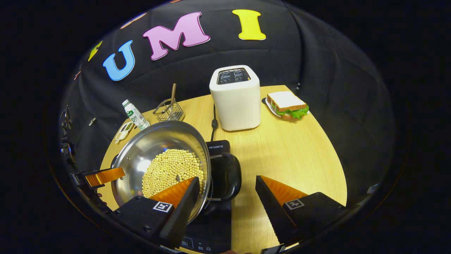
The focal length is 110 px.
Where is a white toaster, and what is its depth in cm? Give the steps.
Position in the image: (235, 98)
Opposite edges: (213, 100), (260, 95)
Span in the image = √((260 - 213)² + (100 - 95)²) = 47 px
Real span ≈ 11.4 cm
Depth = focal length · real span / span in the image = 110 · 11.4 / 47 = 26.7 cm
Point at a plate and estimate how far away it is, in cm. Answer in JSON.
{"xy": [273, 111], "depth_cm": 35.5}
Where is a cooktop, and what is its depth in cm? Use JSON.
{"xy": [218, 146], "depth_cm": 26.2}
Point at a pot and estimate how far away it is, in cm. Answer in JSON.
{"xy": [158, 141], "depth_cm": 26.0}
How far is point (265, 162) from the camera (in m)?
0.25
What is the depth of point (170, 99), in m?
0.42
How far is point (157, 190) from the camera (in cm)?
18.5
